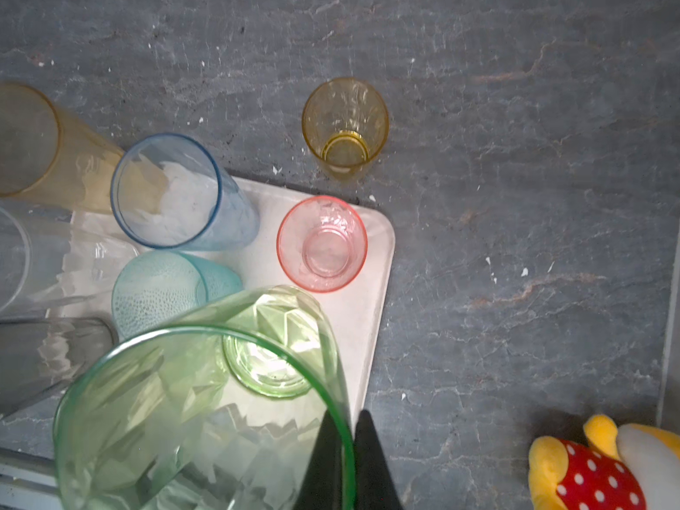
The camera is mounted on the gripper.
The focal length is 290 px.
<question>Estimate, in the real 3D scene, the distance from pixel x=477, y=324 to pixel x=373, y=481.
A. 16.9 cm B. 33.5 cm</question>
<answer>B</answer>
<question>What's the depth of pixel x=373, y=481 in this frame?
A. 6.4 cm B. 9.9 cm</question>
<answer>A</answer>
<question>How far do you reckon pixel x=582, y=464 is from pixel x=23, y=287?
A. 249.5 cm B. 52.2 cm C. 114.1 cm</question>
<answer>B</answer>
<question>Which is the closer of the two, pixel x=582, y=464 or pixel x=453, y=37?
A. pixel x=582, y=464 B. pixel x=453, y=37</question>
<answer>A</answer>
